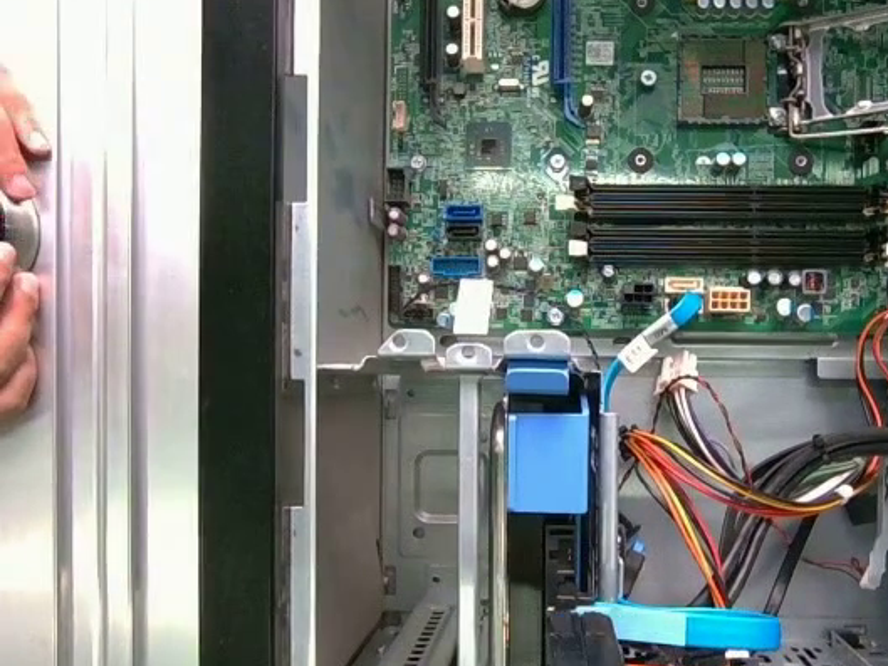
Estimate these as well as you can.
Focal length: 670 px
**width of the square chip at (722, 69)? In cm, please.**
4.1

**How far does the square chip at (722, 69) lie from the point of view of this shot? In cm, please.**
31.3

